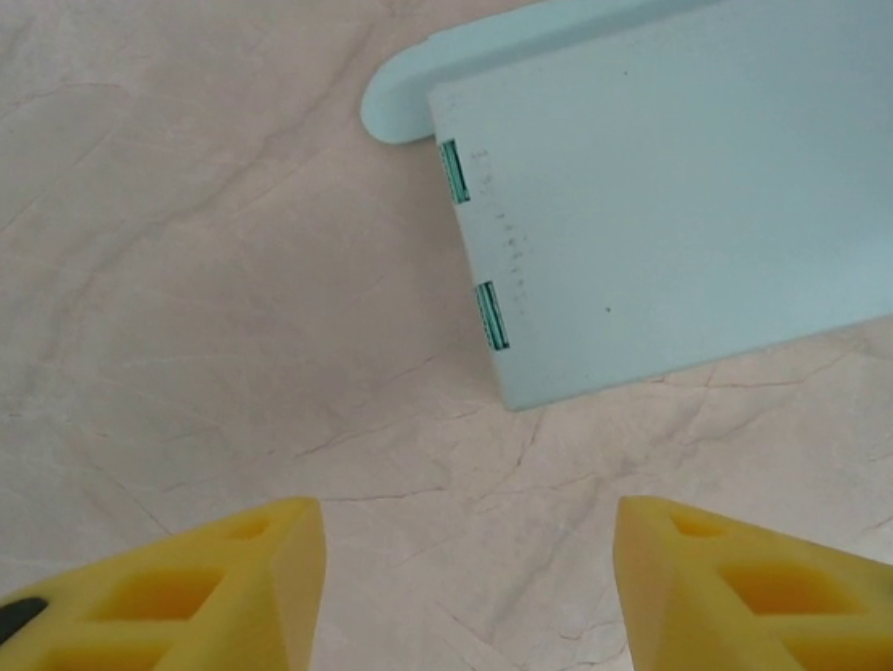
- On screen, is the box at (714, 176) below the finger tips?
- No.
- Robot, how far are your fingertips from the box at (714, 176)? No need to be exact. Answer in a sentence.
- It's 130 millimeters.
